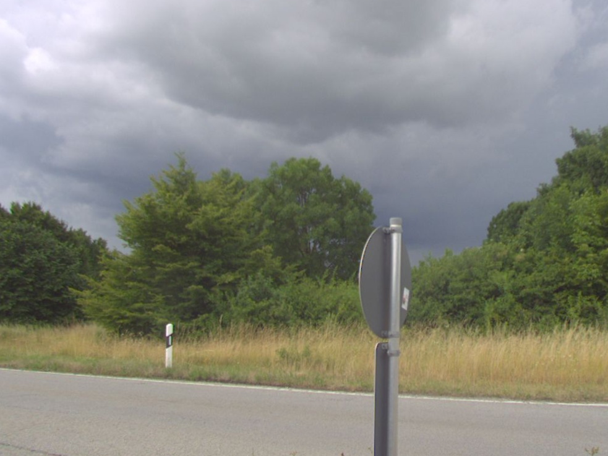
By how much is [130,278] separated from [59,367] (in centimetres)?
928

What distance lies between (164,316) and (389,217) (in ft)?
61.6

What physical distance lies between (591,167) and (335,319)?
15.1m

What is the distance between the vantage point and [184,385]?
37.9 ft

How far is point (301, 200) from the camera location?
99.2 ft

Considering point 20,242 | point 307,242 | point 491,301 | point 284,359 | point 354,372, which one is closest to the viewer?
point 354,372

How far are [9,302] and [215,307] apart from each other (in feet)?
59.9

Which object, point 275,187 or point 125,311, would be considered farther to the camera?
point 275,187

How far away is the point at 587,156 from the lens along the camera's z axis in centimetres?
2655

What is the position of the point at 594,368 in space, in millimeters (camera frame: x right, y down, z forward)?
(5824, 2721, 11819)

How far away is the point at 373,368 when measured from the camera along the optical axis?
13314 mm

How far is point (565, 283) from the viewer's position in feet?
71.0

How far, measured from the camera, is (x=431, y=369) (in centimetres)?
1238

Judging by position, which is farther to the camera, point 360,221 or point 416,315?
point 360,221

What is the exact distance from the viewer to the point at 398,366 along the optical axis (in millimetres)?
13028

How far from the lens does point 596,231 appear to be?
73.9ft

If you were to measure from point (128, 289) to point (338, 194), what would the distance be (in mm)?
10615

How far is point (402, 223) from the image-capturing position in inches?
128

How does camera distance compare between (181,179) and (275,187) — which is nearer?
(181,179)

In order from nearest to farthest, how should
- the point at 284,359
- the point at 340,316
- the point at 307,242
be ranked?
the point at 284,359
the point at 340,316
the point at 307,242

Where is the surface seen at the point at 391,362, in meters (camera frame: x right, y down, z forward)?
(1.88, 2.82, 13.02)

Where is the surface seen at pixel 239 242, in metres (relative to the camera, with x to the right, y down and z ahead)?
(-2.29, 0.53, 22.52)

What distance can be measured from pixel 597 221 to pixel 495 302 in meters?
5.31
